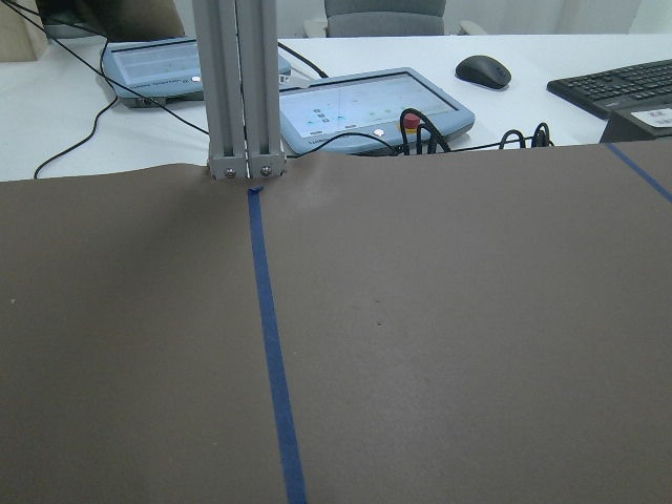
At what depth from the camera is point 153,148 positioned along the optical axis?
696 mm

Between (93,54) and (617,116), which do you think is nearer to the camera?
(617,116)

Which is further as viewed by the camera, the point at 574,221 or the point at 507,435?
the point at 574,221

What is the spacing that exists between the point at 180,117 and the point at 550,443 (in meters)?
0.68

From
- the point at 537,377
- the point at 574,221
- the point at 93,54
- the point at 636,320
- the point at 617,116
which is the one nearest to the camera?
the point at 537,377

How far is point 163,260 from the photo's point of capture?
37.4 centimetres

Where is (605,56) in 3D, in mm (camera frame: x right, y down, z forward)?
(578, -425, 1042)

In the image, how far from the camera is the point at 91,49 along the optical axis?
3.112 ft

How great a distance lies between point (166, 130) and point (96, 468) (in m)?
0.58

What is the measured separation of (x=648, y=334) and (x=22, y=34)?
1.05 m

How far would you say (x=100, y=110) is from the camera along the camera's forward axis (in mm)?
770

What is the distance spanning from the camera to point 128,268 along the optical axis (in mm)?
366

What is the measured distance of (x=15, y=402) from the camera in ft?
0.92

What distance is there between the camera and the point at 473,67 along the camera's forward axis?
2.934 feet

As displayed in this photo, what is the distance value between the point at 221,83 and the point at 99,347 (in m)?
0.22

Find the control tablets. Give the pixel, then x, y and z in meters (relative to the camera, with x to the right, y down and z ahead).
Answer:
(368,105), at (0.049, -0.228, 0.748)

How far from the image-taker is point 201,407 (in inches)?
11.22

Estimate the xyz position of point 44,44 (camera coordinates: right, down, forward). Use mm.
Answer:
(-563, -405, 937)
